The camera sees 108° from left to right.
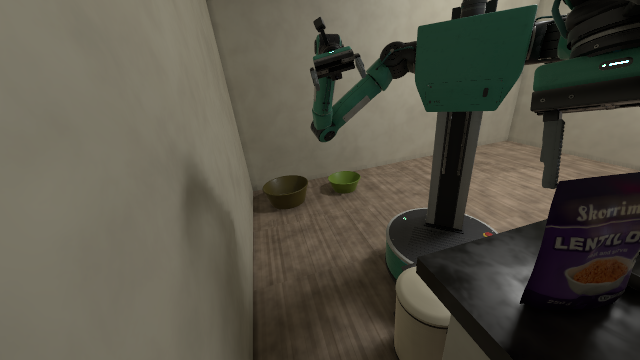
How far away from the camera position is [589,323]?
0.272 metres

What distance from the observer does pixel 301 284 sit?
4.523 feet

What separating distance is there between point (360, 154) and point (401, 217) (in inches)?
57.79

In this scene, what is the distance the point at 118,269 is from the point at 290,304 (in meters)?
1.082

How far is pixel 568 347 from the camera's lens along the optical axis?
25.2 cm

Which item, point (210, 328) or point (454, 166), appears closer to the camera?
point (210, 328)

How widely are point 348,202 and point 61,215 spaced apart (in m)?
2.006

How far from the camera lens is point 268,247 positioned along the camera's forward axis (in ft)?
5.623

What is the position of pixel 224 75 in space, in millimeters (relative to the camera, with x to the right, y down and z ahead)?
(-873, -955, 2130)

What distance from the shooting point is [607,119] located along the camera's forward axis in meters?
2.312

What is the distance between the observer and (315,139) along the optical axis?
258.0 cm

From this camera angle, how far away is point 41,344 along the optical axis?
8.71 inches

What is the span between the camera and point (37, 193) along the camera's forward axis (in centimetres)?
24.6

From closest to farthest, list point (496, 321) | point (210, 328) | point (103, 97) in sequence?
point (496, 321) < point (103, 97) < point (210, 328)

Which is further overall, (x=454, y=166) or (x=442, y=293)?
(x=454, y=166)

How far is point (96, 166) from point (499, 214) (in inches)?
88.88

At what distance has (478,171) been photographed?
2.499m

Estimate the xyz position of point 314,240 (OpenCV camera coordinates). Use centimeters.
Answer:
(-4.1, 45.0, 173.3)

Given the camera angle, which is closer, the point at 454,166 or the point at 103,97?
the point at 103,97

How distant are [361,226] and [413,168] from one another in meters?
1.299

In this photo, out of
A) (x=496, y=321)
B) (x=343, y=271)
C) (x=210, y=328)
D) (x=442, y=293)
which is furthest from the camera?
(x=343, y=271)

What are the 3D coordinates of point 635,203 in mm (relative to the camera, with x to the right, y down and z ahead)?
(331, 25, 244)

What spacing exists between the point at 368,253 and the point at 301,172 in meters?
1.378
